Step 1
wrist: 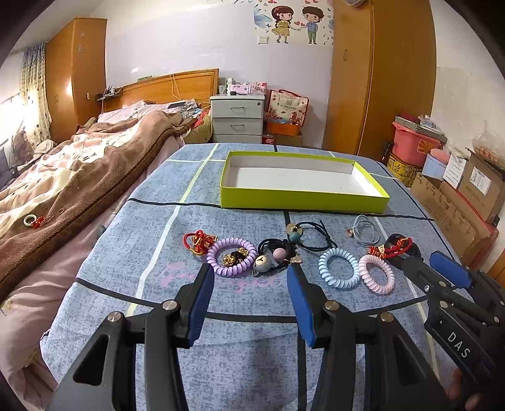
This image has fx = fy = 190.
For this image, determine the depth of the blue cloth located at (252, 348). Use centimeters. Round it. 13
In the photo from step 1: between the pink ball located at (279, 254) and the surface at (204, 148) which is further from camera surface at (204, 148)
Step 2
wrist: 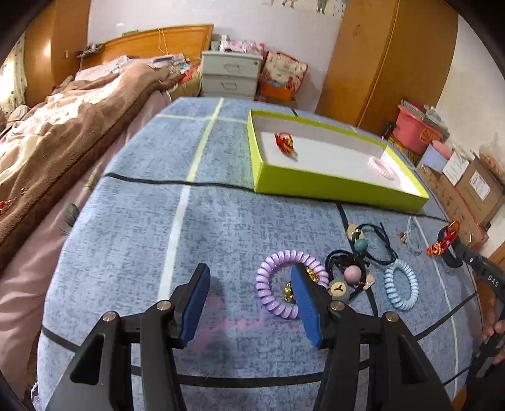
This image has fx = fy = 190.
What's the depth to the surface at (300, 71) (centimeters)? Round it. 120
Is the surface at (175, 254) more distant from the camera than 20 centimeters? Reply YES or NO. NO
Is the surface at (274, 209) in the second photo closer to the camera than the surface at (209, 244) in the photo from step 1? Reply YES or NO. YES
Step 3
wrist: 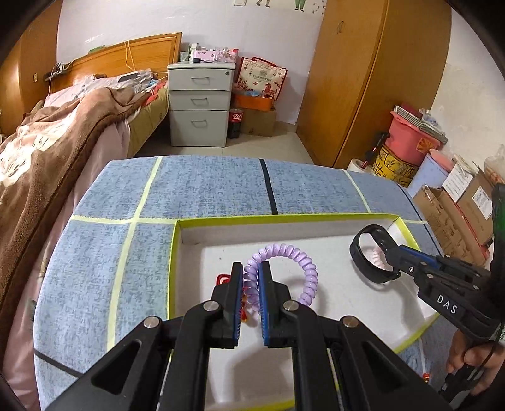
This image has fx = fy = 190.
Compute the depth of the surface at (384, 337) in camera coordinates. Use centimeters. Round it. 13
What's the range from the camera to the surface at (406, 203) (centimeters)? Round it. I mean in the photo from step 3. 29
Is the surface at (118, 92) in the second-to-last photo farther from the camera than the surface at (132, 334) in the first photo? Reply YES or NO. YES
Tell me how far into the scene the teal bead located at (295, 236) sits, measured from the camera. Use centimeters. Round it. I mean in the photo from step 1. 22
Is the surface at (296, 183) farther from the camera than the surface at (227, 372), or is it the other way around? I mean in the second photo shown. surface at (296, 183)
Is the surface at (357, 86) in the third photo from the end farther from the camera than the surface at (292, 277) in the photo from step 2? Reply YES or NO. YES
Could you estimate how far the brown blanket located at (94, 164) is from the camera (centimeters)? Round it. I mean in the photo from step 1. 56
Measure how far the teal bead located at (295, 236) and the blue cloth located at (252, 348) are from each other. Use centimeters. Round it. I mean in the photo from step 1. 13
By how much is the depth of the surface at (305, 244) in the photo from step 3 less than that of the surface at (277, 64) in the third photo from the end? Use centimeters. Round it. 115
